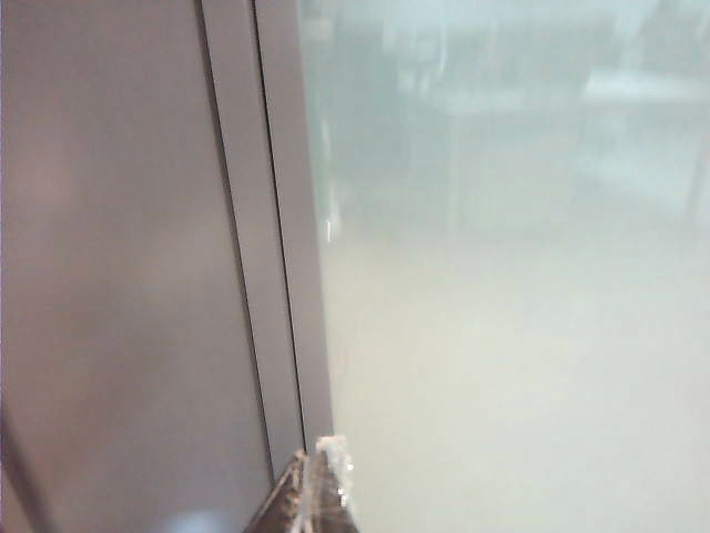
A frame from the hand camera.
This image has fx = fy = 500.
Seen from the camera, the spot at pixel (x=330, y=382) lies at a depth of 15 inches.
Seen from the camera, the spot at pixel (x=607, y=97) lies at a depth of 14 inches.
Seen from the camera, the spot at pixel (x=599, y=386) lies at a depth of 18 inches.
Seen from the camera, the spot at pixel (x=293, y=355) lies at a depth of 15 inches.
